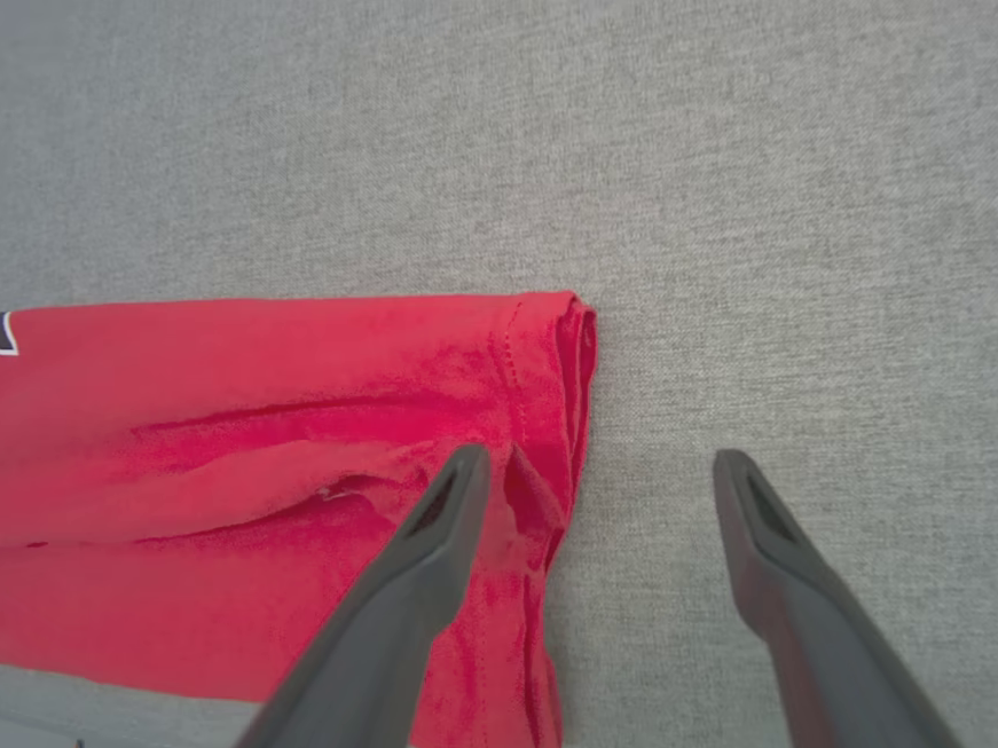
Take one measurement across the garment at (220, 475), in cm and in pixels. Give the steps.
Physical size ≈ 12.9 cm
Endpoints: (220, 301), (220, 697)
Apparent size = 697 − 301 = 396 px
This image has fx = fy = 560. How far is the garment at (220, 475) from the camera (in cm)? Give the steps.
Depth = focal length × physical size ÷ apparent size = 560 × 12.9 ÷ 396 = 18.2 cm
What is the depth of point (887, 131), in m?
0.141
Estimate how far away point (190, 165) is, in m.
0.204
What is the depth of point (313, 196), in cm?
18.6
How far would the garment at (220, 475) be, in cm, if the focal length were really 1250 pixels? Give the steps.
Depth = focal length × physical size ÷ apparent size = 1250 × 12.9 ÷ 396 = 40.7 cm
